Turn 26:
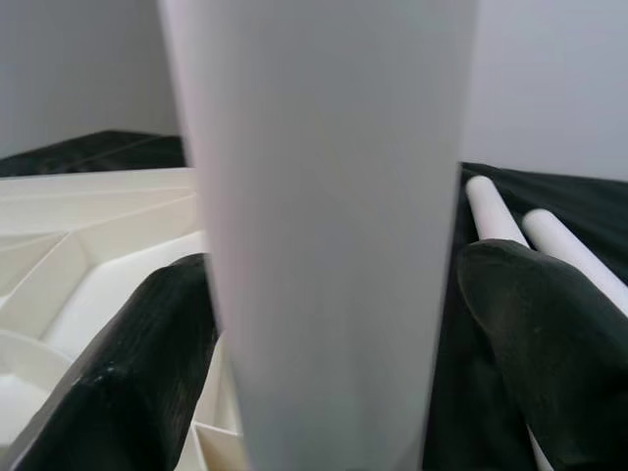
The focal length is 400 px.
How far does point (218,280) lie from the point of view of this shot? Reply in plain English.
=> Estimated at 74 mm.
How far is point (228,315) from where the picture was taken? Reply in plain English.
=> 74 mm or so.
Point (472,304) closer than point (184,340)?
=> No.
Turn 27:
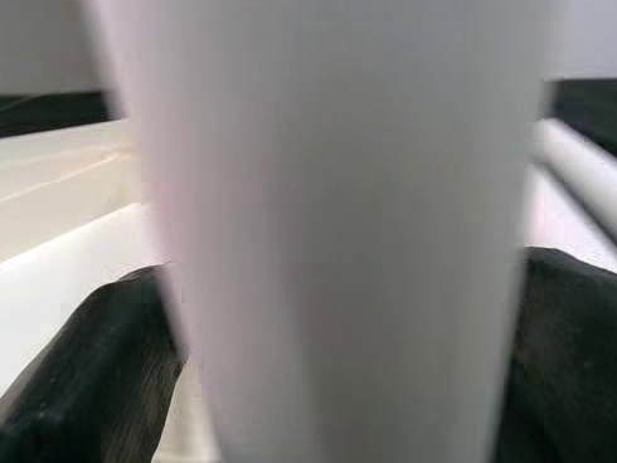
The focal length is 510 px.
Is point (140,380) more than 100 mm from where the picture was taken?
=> No.
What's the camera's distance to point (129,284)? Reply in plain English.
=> That's 78 mm.
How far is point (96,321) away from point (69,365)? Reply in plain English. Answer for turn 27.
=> Around 8 mm, point to point.
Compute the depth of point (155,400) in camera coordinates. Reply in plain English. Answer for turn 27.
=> The depth is 72 mm.
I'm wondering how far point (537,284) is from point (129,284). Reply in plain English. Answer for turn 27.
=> About 61 mm apart.
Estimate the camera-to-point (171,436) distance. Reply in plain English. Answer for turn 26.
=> Close to 66 mm.
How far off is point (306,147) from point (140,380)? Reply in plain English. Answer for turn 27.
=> Close to 39 mm.
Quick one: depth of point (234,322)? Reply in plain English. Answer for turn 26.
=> Maybe 73 mm.
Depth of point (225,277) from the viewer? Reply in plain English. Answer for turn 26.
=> Estimated at 72 mm.
